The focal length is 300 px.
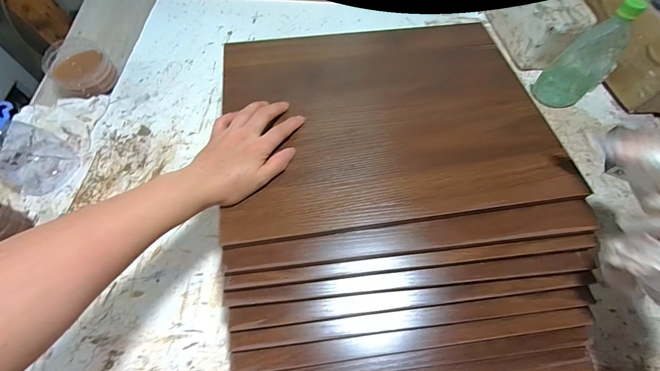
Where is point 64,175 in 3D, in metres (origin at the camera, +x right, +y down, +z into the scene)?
(-0.440, -0.016, 0.493)

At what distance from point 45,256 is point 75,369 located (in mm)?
287

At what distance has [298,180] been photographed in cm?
34.7

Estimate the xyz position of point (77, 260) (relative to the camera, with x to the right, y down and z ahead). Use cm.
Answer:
(-17.3, 5.1, 20.3)

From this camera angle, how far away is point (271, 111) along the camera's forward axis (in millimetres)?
368

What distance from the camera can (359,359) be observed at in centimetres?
34.4

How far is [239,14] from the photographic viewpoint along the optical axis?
2.323 feet

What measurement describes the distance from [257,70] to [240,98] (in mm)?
55

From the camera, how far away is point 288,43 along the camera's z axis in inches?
18.54

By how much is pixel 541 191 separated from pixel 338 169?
0.24 m

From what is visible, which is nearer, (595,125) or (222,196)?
(222,196)

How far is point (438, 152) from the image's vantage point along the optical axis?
37.0 centimetres

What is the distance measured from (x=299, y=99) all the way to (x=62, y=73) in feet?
1.67

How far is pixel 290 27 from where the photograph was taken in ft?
2.29

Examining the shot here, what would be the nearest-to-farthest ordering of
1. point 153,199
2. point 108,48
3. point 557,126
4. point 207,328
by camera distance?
point 153,199
point 207,328
point 557,126
point 108,48

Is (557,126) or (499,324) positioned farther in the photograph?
(557,126)

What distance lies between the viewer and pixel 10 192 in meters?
0.48

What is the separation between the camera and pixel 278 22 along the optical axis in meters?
0.70

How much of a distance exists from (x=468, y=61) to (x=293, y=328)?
1.451 ft

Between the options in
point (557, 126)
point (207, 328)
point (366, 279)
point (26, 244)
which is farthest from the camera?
point (557, 126)

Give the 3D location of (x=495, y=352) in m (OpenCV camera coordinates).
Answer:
(0.198, 0.200, 0.355)

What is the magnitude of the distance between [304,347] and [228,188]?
19.7 centimetres

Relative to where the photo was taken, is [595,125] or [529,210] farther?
[595,125]
